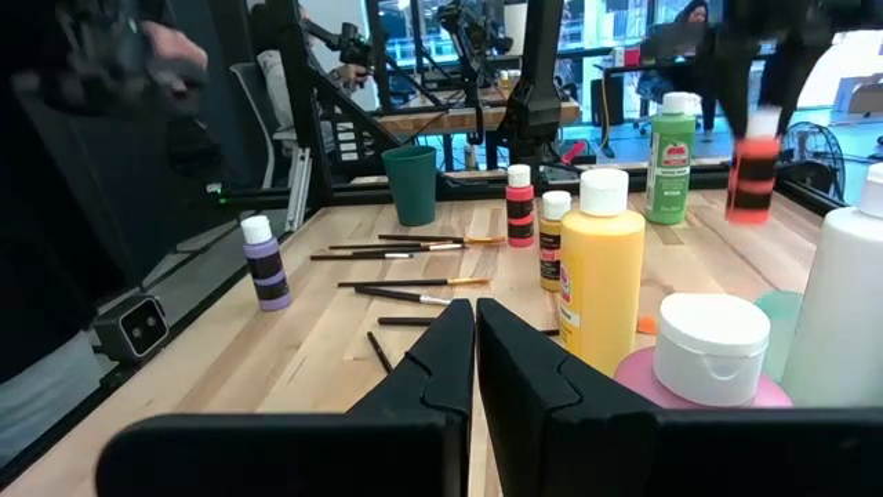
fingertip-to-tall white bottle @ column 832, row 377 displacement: right 8.3 inches, down 4.0 inches and forward 4.5 inches
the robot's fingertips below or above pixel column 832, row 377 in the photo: above
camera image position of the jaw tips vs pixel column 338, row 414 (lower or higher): higher
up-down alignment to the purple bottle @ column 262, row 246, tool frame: down 4.1 inches
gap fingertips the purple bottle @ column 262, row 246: 15.6 inches
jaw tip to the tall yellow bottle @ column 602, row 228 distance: 6.9 inches
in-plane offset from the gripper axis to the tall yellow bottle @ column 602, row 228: right 3.3 inches and down 1.0 inches
